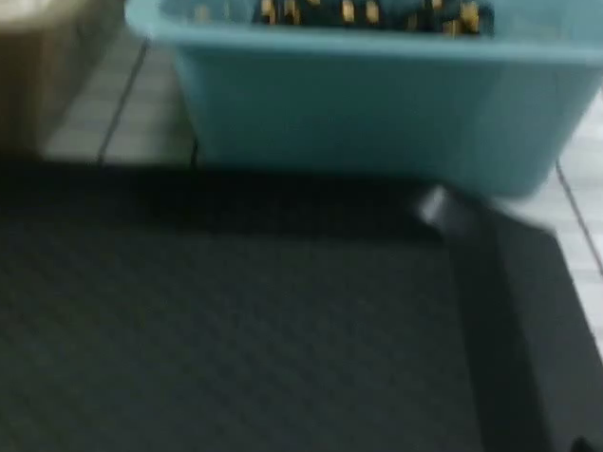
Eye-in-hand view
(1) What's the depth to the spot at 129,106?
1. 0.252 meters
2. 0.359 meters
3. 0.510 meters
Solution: 3
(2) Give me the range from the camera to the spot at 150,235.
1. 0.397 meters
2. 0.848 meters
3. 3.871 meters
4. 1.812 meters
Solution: 1
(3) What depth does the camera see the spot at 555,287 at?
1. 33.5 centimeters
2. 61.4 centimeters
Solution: 1
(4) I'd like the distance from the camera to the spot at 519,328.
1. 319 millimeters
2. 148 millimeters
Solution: 1
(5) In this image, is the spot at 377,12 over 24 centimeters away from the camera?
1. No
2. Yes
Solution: 2
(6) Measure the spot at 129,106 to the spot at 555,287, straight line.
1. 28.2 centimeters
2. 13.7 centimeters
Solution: 1
